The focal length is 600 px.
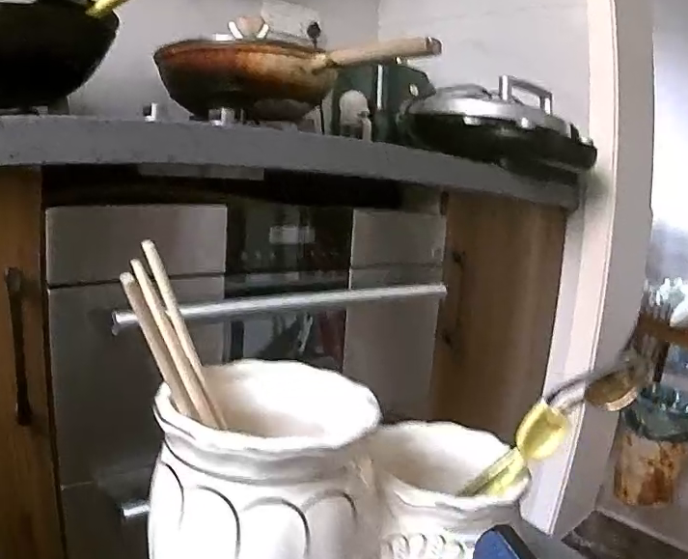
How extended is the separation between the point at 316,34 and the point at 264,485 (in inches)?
52.89

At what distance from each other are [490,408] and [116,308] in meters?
0.770

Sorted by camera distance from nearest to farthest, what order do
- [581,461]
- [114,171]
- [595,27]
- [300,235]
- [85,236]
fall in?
[85,236] → [114,171] → [300,235] → [595,27] → [581,461]

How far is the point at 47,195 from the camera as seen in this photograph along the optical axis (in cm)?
50.5

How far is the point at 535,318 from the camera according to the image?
45.40 inches

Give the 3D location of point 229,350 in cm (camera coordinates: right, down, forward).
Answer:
(-12.8, 7.9, 65.3)

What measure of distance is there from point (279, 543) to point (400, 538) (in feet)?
0.198

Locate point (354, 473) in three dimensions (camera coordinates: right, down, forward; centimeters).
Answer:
(0.5, 6.8, 20.4)

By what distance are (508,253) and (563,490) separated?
0.564 metres

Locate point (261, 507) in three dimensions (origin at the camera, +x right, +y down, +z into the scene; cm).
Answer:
(-2.6, 7.4, 18.4)

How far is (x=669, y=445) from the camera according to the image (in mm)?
1379

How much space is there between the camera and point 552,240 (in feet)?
3.774

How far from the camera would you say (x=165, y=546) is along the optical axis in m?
0.193

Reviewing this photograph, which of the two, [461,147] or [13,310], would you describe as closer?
[13,310]

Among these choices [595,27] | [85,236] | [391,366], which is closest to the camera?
[85,236]

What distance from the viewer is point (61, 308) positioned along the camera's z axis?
1.669 feet

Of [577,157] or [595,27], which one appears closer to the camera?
[577,157]

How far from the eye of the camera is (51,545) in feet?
1.718

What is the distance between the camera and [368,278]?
79.2 centimetres

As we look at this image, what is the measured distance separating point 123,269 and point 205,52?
18.16 inches

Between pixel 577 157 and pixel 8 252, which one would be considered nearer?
pixel 8 252

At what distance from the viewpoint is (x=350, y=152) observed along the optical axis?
705 mm

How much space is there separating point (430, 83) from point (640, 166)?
52.2cm
